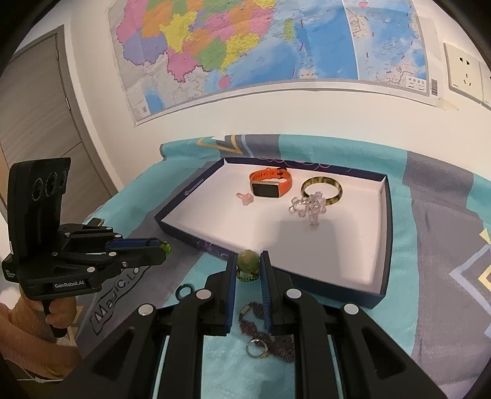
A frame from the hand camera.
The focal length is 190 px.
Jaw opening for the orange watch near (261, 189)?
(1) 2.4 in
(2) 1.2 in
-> (1) 2.4 in
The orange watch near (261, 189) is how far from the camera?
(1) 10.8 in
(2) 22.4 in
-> (1) 10.8 in
